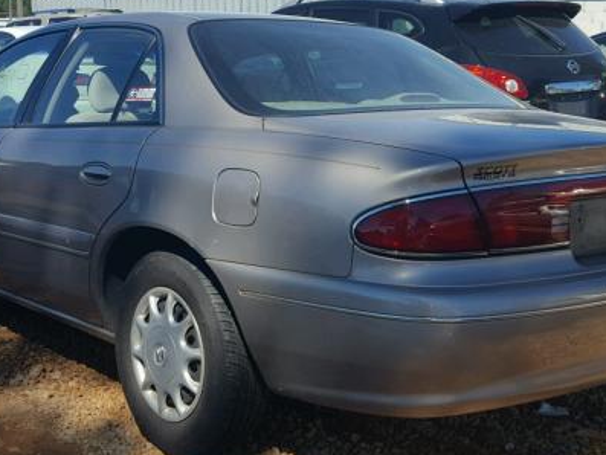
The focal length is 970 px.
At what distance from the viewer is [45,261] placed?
4001 millimetres

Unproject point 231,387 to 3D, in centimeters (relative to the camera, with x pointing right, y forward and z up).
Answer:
(-23, 319, -52)

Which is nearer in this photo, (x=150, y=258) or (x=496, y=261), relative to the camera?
(x=496, y=261)

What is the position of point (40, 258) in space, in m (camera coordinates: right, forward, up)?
(-1.09, 4.03, -0.13)

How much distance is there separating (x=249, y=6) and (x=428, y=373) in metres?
14.7

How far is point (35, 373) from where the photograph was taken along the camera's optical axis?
4.38 m

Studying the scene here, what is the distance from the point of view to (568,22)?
24.7 feet

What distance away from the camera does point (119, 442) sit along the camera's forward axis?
369 centimetres

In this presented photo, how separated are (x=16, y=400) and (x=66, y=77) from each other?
55.0 inches

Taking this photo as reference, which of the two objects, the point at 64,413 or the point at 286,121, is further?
the point at 64,413

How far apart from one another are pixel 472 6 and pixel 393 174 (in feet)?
15.0

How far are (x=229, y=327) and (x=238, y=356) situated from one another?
10 cm

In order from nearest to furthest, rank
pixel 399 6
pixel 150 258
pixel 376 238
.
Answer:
pixel 376 238 → pixel 150 258 → pixel 399 6

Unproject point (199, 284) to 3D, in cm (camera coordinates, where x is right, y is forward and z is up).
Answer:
(-35, 324, -19)

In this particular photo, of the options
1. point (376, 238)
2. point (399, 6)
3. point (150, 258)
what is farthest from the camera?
point (399, 6)

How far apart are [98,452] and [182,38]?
159cm

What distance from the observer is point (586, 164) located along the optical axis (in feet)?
10.1

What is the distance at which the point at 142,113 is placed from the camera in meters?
3.73

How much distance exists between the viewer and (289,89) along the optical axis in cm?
365

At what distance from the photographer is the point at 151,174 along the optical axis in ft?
11.3

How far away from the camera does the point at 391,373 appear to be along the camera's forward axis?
2.82m

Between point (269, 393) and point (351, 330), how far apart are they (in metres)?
0.60
